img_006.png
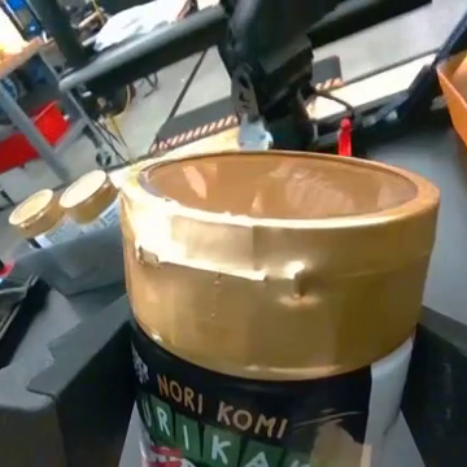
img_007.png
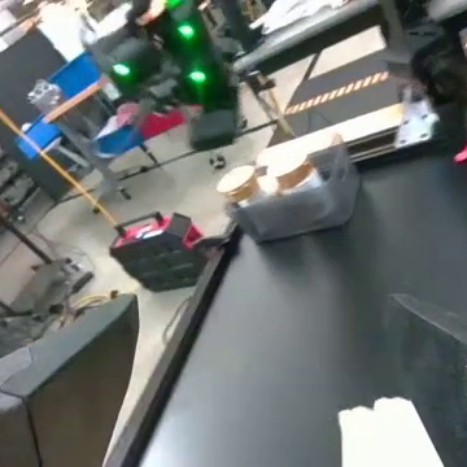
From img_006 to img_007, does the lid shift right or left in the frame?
right
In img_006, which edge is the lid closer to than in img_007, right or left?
left
